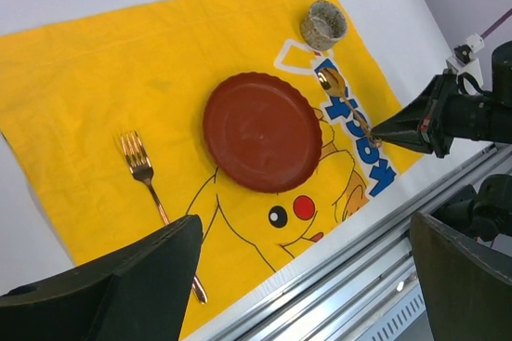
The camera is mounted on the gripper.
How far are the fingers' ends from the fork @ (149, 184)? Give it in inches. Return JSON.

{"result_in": 12.8}

